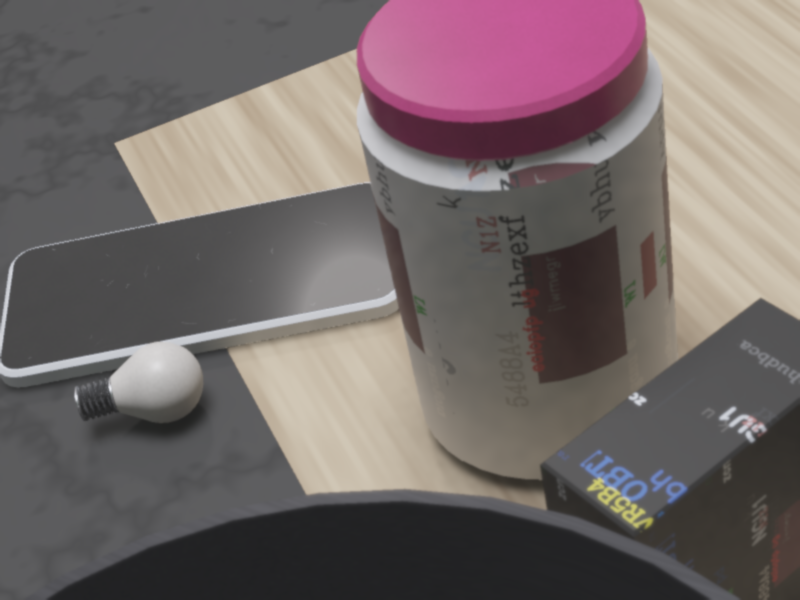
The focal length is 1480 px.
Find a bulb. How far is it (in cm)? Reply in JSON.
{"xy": [146, 386], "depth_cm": 46.2}
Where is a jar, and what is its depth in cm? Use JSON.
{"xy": [520, 214], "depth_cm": 36.1}
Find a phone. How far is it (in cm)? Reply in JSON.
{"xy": [195, 284], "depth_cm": 51.5}
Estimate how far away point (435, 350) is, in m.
0.409
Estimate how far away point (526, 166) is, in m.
0.356
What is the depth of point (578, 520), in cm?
27.7
